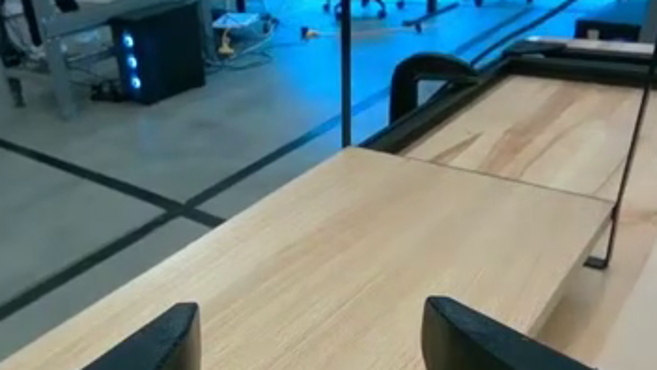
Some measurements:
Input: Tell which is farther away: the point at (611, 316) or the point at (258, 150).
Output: the point at (258, 150)
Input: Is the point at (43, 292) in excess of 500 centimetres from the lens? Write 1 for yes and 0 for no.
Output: 0
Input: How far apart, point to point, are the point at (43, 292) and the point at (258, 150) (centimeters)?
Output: about 127.8 centimetres
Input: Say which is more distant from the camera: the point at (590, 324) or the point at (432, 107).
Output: the point at (432, 107)
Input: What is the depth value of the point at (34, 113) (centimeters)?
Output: about 360.0 centimetres
